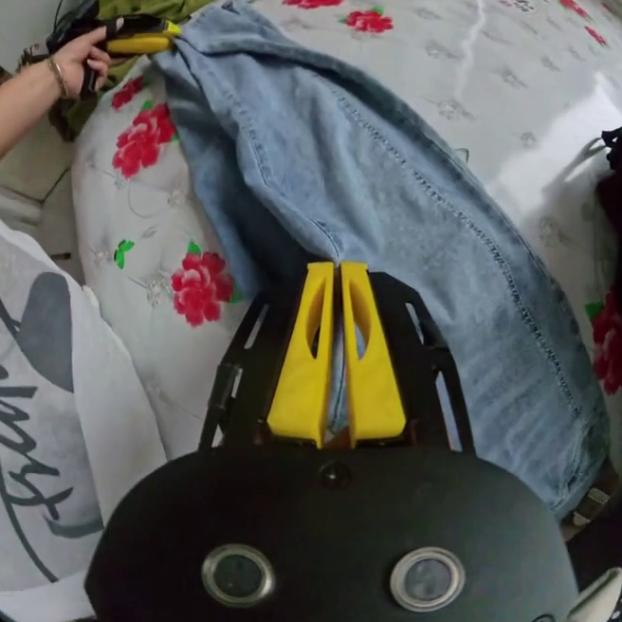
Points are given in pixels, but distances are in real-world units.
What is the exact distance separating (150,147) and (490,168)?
18.24 inches

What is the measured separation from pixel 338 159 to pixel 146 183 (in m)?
0.27

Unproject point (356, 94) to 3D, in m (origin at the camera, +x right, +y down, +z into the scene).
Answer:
(0.053, -0.260, 0.252)

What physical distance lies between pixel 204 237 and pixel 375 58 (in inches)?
13.33

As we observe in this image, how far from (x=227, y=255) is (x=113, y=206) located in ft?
0.74

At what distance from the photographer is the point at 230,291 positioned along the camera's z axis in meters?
0.28

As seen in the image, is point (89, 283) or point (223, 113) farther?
point (89, 283)

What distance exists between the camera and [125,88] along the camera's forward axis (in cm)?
32.8

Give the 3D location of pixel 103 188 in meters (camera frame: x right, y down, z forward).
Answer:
(-0.330, -0.178, 0.317)

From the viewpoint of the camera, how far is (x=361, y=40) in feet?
0.85

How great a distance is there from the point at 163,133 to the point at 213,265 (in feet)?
0.78

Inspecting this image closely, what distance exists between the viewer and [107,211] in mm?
312

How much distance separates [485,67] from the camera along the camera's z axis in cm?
22.9

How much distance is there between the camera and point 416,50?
246 millimetres

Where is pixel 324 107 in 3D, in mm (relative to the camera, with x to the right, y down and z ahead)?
(14, -228, 245)

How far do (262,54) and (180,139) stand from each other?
0.17 meters

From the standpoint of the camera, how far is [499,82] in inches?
8.94

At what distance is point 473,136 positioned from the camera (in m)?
0.24

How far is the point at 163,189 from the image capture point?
298 mm

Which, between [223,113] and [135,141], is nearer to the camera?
[223,113]

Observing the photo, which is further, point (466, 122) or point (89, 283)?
point (89, 283)
